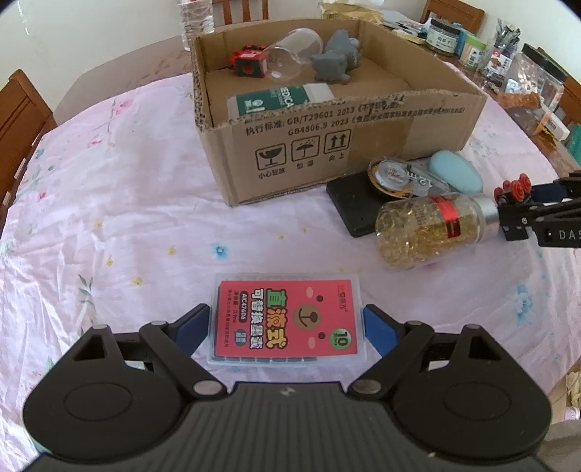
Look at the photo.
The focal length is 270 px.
At what distance from the camera does the small red block located at 251,62 appear? Give it in millimetres. Answer: 265
Between the red label located at 286,321 and the small red block located at 251,62, what's the distance? Give it in millimetres. Answer: 288
Camera distance of the red label located at 286,321? Give it in millimetres. Answer: 137
Let me know the depth of the black slab located at 349,207. Give it in millimetres. Answer: 192
